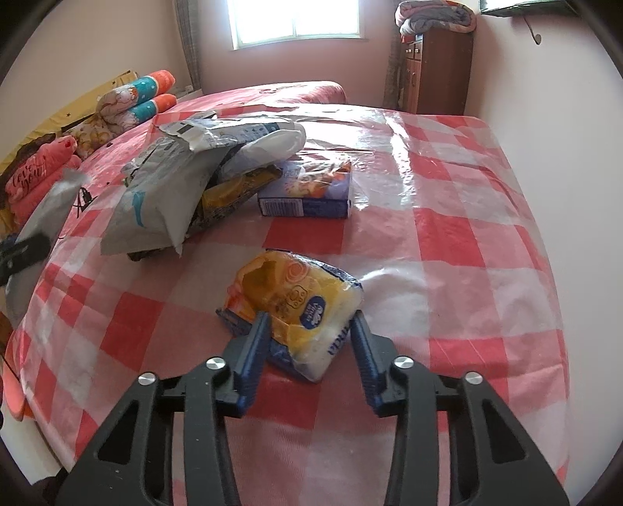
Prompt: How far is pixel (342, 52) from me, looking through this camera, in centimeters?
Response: Looks like 164.9 centimeters.

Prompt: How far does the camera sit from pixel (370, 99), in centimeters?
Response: 199.5 centimeters.

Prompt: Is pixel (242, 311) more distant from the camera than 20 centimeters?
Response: no

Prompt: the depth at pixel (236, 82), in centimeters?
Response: Around 205.4 centimeters.

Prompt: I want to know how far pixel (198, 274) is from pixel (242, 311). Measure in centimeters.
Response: 6.3 centimeters

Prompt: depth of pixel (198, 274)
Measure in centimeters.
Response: The depth is 16.9 centimeters.

